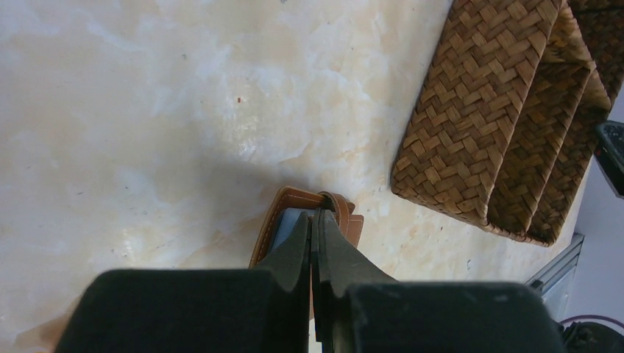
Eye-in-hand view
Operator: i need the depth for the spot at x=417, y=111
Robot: approximately 256 millimeters
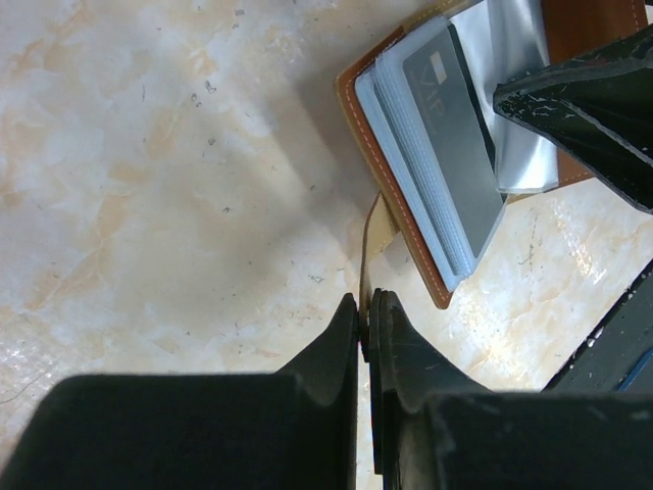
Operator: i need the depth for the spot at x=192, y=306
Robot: approximately 180 millimeters
